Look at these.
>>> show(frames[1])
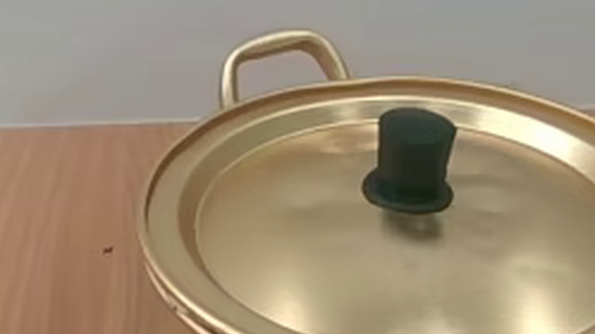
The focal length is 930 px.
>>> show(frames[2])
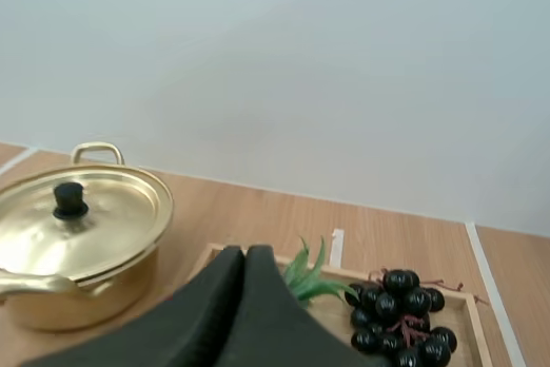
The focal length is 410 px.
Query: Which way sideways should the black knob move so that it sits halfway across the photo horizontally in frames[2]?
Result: right
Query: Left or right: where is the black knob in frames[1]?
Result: right
